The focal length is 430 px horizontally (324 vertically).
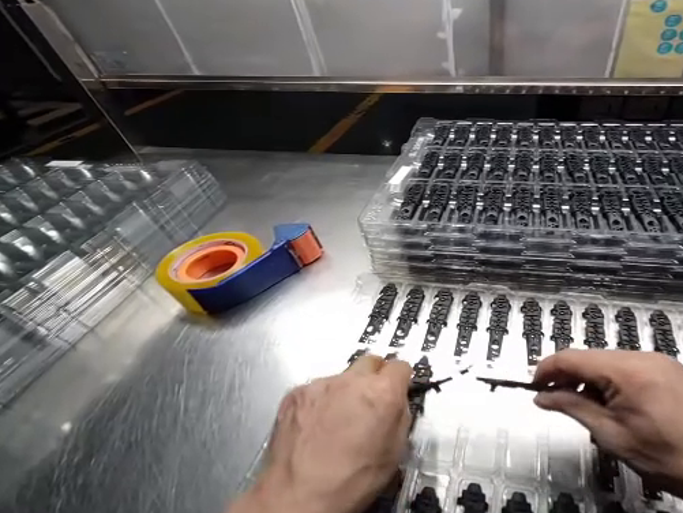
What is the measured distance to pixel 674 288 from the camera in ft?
1.29

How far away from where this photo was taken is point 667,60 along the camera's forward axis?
1.387 ft

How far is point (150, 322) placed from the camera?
63.6 centimetres

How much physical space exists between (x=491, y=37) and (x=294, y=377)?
580mm

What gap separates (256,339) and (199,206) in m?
0.28

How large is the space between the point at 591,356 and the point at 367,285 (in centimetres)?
28.5

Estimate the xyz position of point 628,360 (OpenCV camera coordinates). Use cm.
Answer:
(16.6, 8.1, 24.3)

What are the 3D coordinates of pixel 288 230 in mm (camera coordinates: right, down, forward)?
(-60, -45, 543)

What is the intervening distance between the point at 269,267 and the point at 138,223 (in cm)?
19.2

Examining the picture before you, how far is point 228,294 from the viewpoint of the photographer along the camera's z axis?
522mm

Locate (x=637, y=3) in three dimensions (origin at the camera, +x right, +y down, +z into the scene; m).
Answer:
(0.341, -0.389, 0.374)

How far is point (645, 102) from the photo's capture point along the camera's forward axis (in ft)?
2.38

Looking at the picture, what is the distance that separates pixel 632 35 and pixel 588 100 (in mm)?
421

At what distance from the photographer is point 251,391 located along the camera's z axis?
462 millimetres

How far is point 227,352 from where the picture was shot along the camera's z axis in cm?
50.3

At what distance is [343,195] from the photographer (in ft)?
2.17

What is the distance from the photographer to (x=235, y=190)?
0.75m
